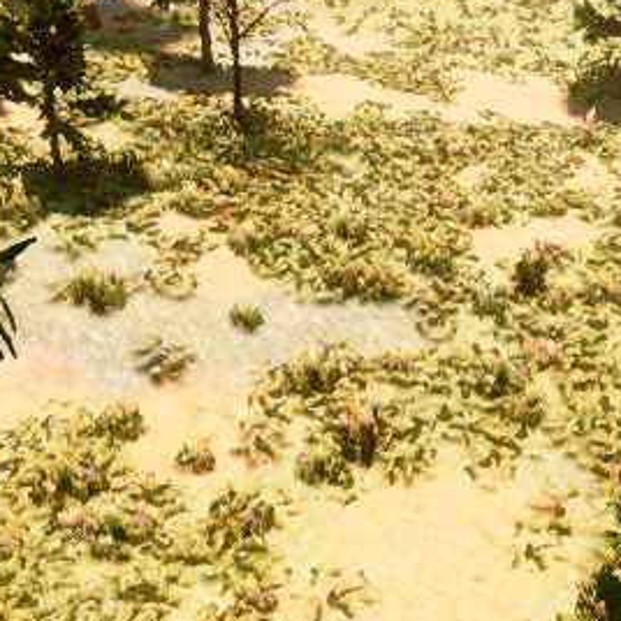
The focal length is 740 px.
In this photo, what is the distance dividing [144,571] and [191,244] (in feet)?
18.7

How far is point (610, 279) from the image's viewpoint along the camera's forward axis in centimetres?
1054

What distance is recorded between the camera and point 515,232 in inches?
488

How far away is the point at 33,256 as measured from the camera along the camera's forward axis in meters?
11.6

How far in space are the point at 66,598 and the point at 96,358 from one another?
385cm

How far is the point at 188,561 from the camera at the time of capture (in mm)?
7484

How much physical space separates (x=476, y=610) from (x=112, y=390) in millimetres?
5532

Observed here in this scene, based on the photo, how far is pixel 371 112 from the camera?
1726cm

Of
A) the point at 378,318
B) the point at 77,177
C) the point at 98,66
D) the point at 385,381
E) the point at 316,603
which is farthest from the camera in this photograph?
the point at 98,66

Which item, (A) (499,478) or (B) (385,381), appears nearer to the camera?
(A) (499,478)

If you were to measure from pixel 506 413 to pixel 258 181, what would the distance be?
679 cm

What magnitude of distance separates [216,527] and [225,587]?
3.09 feet

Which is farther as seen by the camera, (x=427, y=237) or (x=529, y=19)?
(x=529, y=19)

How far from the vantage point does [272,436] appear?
30.3 feet

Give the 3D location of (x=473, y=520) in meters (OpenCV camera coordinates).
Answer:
(1.78, 2.30, 7.74)

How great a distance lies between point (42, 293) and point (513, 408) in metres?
6.53

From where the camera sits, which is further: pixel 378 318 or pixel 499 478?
pixel 378 318

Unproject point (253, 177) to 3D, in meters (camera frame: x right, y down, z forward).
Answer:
(-0.86, -2.21, 14.19)

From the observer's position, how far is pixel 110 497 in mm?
8417

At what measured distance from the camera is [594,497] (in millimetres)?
7638

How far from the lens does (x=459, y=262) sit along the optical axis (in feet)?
38.0

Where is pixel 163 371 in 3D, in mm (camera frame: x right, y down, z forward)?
(-1832, 873, 10193)

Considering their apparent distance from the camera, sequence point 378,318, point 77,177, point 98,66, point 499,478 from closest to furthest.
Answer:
point 499,478 → point 378,318 → point 77,177 → point 98,66
